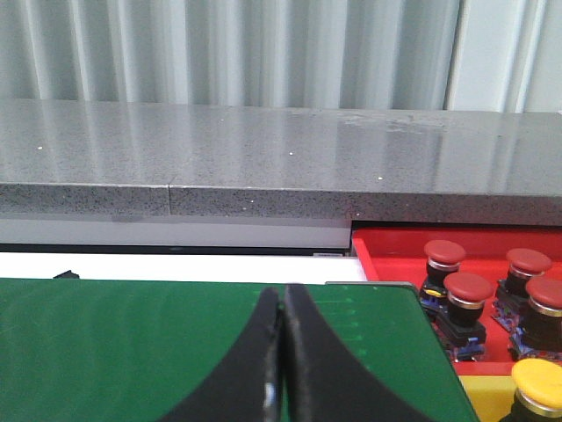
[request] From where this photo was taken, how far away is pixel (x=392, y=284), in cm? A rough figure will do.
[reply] That's 37 centimeters.
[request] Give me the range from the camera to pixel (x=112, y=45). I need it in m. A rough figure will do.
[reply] 0.94 meters from the camera.
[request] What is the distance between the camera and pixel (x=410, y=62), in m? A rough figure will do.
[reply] I'd say 0.96 meters.
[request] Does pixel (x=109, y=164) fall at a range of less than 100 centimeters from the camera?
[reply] yes
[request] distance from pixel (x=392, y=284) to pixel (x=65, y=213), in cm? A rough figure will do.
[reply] roughly 39 centimeters
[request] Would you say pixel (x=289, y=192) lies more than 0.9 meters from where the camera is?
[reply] no
